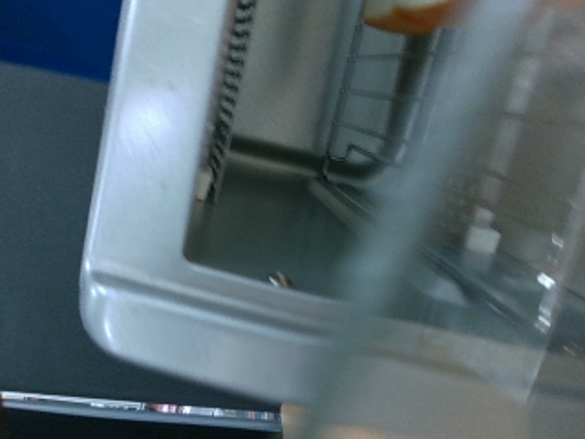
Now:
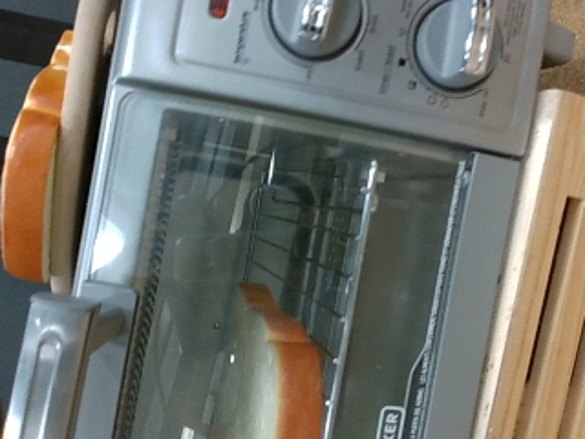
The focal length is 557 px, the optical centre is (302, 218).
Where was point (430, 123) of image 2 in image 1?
out of view
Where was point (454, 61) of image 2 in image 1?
out of view
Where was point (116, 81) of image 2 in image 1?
out of view
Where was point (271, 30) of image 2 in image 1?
out of view
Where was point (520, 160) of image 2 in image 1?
out of view
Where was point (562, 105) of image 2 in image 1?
out of view
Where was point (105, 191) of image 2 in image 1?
out of view
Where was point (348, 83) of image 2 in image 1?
out of view
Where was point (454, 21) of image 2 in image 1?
out of view
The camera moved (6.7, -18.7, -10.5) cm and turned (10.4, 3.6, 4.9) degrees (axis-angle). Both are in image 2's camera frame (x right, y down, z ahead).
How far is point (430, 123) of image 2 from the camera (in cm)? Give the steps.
Match in image 1: out of view, so can't triangulate
Depth ≈ 23.8 cm
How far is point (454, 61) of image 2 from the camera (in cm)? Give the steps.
Match in image 1: out of view, so can't triangulate
Depth ≈ 22.6 cm
